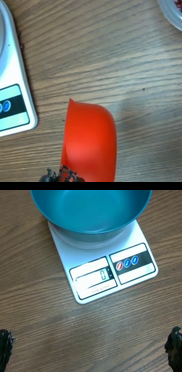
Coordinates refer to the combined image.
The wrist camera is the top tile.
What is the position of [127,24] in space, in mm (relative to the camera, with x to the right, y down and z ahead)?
(43, -79, 295)

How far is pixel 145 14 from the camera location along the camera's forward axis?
0.952ft

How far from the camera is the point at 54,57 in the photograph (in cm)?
31.8

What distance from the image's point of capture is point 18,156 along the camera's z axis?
0.328 meters

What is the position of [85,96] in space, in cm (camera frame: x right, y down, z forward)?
(-0.7, 0.7, 30.5)

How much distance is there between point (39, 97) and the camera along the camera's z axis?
1.057 feet

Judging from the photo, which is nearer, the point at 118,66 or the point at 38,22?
the point at 118,66

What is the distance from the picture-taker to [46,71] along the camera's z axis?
0.321m

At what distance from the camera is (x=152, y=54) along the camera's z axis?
0.286 meters

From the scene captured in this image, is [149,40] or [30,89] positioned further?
[30,89]

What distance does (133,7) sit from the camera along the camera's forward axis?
29.4 cm

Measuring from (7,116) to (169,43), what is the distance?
222 millimetres

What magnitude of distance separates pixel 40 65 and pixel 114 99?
0.111 metres

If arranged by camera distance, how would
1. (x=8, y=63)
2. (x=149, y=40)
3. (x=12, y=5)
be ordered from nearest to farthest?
(x=149, y=40) < (x=8, y=63) < (x=12, y=5)

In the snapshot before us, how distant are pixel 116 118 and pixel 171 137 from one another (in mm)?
65

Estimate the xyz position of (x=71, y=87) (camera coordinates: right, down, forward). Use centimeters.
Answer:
(-2.6, -0.4, 31.1)

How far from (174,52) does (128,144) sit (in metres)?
0.118

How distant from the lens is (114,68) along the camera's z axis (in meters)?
0.297

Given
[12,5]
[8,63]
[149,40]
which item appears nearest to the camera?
[149,40]

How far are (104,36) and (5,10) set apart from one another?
5.48 inches

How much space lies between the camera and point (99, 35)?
11.96 inches

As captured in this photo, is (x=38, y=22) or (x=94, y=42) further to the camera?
(x=38, y=22)

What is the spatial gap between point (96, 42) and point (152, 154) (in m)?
0.150
